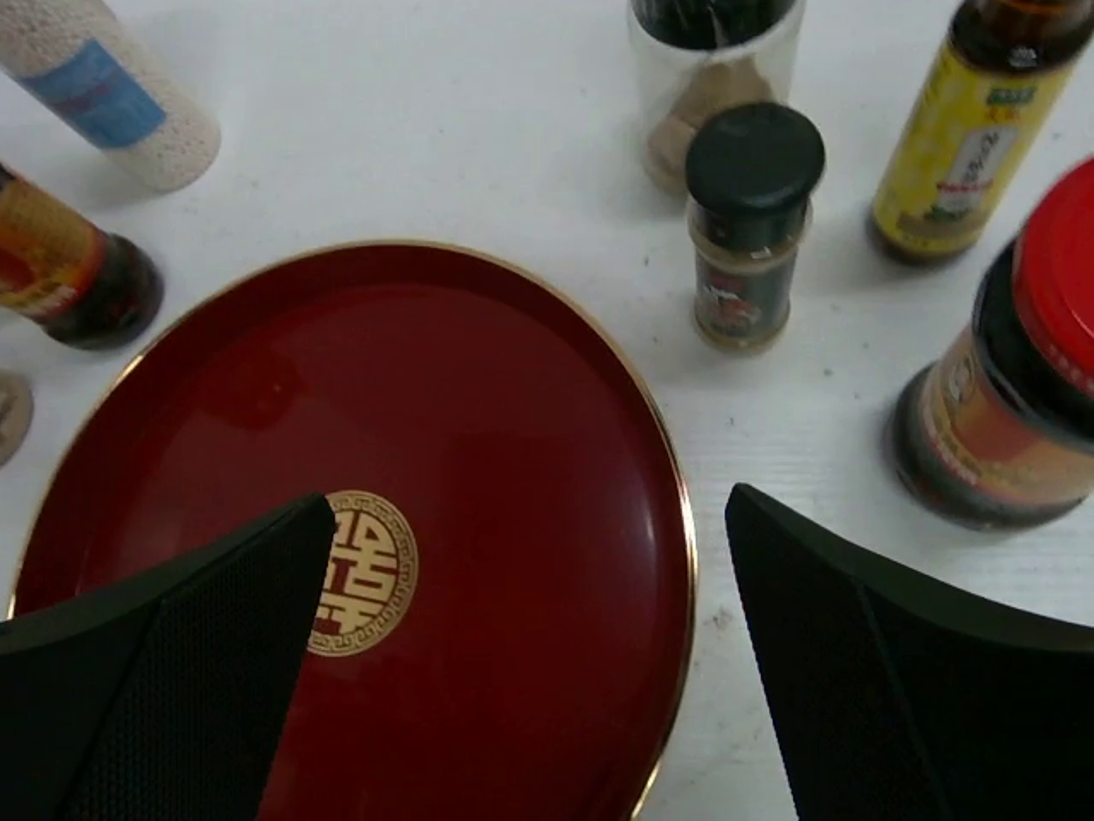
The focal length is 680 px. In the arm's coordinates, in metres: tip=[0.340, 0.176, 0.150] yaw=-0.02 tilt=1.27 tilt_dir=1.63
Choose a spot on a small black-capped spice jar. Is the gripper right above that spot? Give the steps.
Small black-capped spice jar: pixel (747, 223)
Spot straight below the gripper: (617, 584)
Offset right in the image ~ 0.058 m
Offset up in the image ~ 0.088 m
Image right, in the arm's axes = (cos(yaw), sin(yaw)) = (cos(-0.02), sin(-0.02)) = (1.000, -0.020)
Image up, in the arm's axes = (-sin(yaw), cos(yaw)) = (0.020, 1.000)
Move = offset right * image right + offset up * image up = 0.058 * (1.000, -0.020) + 0.088 * (0.020, 1.000) = (0.060, 0.087) m
Target = tip + move = (0.340, 0.176) + (0.060, 0.087) = (0.400, 0.263) m
Length of the move = sqrt(0.060**2 + 0.087**2) = 0.106 m
Lined up (within 0.02 m)? 0.106 >= 0.02, so no
